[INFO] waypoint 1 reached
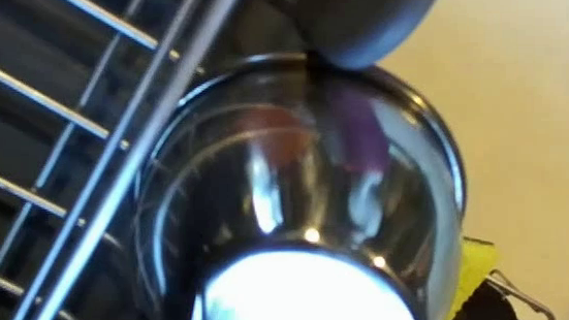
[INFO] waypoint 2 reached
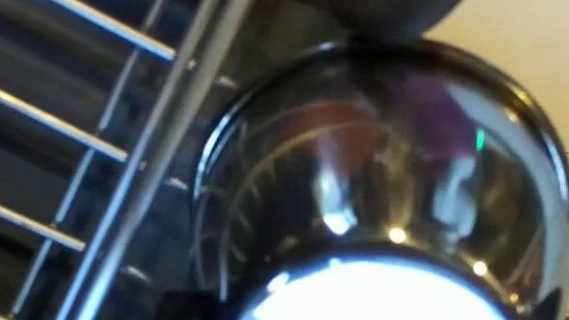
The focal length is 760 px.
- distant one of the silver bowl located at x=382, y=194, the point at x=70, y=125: The point at x=70, y=125.
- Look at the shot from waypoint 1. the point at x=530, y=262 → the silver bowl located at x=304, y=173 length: 18.3 inches.
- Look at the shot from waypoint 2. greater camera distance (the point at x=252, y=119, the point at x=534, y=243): The point at x=252, y=119.
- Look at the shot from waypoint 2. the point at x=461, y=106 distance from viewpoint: 6.0 inches.
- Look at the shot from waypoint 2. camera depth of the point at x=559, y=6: 20.0 inches.
